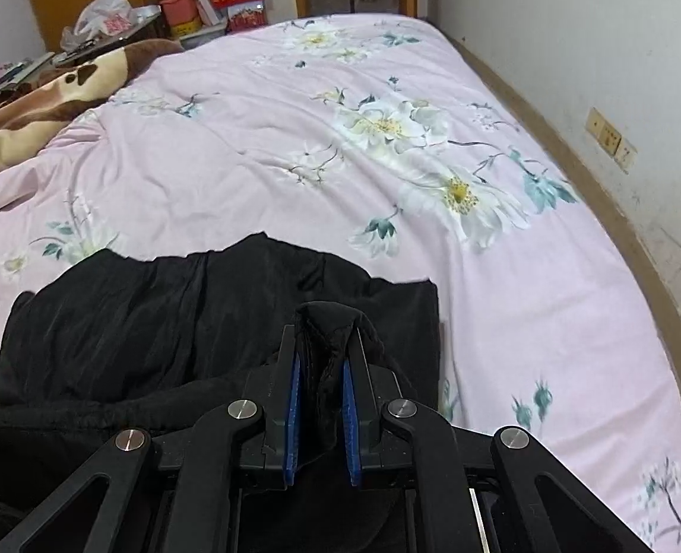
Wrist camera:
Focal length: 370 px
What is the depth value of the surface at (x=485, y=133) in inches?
18.5
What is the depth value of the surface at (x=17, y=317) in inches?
10.9
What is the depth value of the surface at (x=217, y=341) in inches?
11.7
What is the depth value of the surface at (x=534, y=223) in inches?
14.5
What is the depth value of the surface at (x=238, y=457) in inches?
2.6
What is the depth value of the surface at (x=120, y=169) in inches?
22.4
